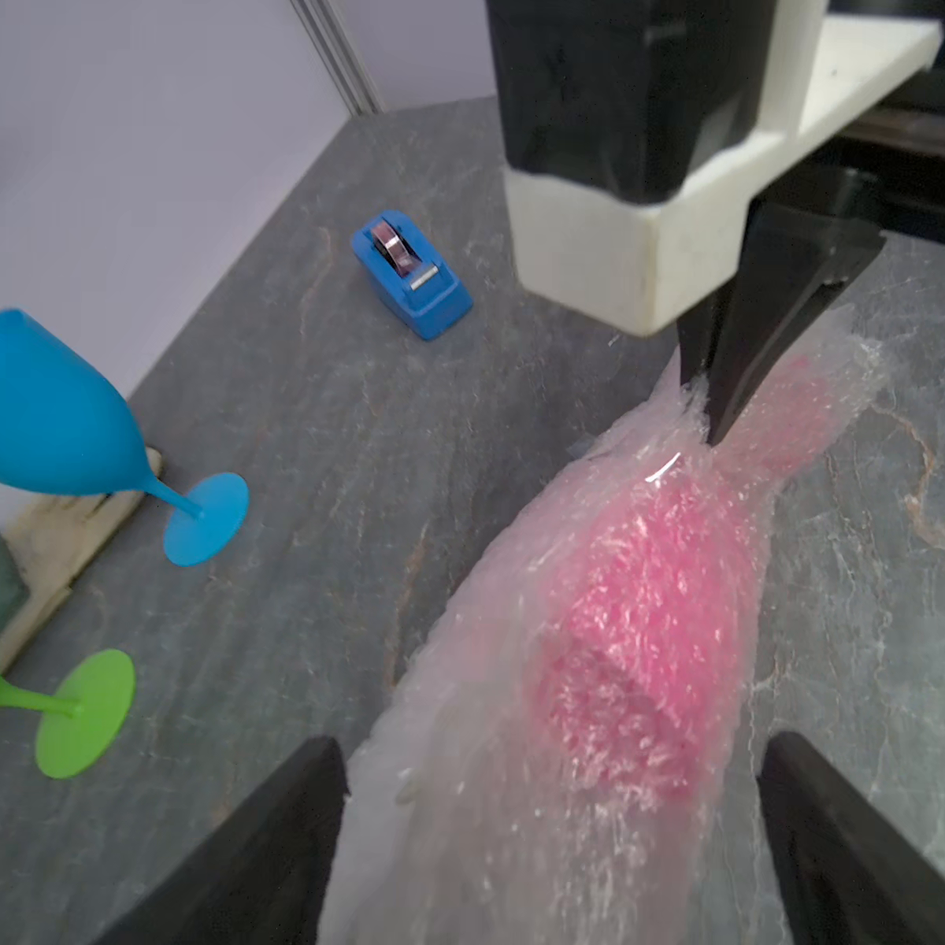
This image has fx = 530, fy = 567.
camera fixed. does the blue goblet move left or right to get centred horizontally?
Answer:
right
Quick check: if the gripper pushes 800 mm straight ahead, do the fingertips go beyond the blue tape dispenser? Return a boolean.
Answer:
true
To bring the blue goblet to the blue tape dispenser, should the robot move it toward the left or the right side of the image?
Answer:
right
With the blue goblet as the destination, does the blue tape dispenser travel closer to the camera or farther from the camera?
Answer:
closer
